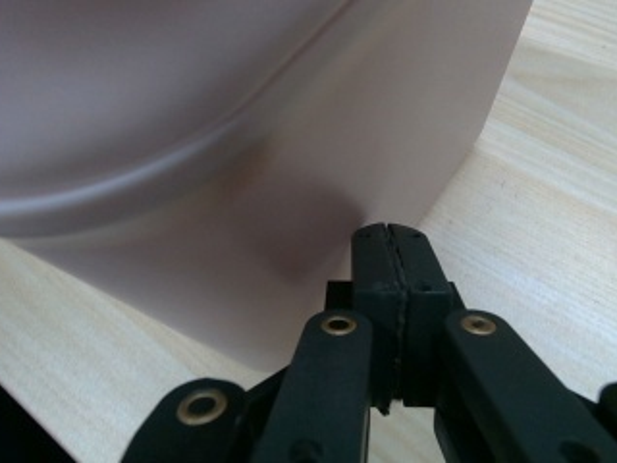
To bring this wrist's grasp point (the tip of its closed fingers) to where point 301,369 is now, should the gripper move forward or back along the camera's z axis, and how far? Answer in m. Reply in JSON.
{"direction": "back", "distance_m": 0.049}

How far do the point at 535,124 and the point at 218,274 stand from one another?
0.175m

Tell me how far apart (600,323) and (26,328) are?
218 millimetres

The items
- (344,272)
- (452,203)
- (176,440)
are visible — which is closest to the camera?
(176,440)

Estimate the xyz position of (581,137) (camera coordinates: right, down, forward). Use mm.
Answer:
(126, -43, 182)

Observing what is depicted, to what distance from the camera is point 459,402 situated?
0.221 feet

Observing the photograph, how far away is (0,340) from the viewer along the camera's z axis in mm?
171

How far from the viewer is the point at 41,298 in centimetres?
17.7

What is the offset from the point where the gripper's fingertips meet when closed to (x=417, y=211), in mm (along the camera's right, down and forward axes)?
(23, -14, 51)

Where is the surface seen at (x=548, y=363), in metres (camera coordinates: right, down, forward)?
(0.085, 0.047, 0.141)

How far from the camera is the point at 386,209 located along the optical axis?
122mm

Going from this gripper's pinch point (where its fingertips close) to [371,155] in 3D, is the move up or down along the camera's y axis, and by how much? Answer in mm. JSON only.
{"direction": "up", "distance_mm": 22}

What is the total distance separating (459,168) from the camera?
0.597 feet

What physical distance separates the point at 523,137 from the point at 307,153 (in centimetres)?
15.5

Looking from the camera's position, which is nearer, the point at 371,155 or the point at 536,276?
the point at 371,155

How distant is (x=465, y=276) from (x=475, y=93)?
2.70 inches

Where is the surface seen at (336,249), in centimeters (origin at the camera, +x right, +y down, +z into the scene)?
(0.7, 0.4, 10.2)

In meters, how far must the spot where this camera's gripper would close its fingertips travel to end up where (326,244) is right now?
0.023

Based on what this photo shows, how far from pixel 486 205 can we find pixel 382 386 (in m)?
0.119

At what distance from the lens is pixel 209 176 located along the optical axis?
62 mm

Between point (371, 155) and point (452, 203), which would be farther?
point (452, 203)

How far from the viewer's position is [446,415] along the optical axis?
0.072 metres

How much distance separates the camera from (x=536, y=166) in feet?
0.584

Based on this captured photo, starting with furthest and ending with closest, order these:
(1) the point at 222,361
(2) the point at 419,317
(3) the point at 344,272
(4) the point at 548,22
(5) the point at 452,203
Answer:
(4) the point at 548,22
(5) the point at 452,203
(1) the point at 222,361
(3) the point at 344,272
(2) the point at 419,317

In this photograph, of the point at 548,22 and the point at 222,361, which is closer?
the point at 222,361

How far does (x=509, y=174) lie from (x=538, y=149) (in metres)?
0.021

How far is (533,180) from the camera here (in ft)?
0.574
